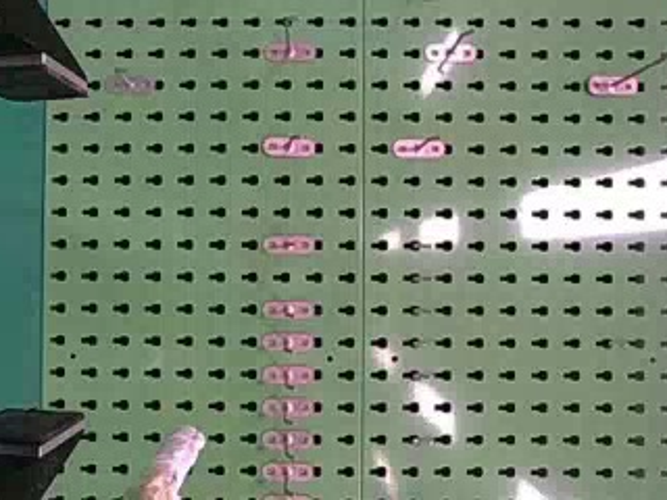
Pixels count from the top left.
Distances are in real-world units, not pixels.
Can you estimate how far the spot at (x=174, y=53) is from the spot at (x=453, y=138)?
Approx. 18.0 in
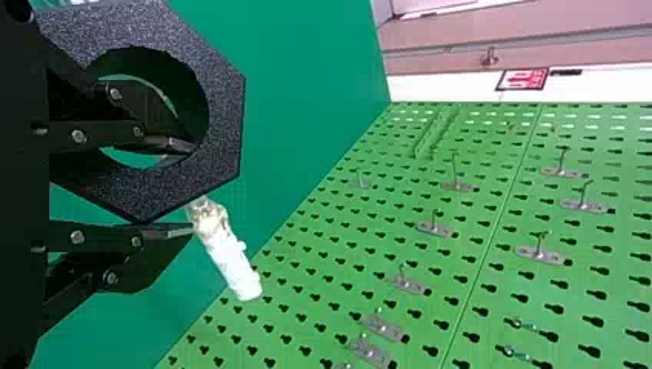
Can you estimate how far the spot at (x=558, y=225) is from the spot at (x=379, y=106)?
Approx. 28.1 in
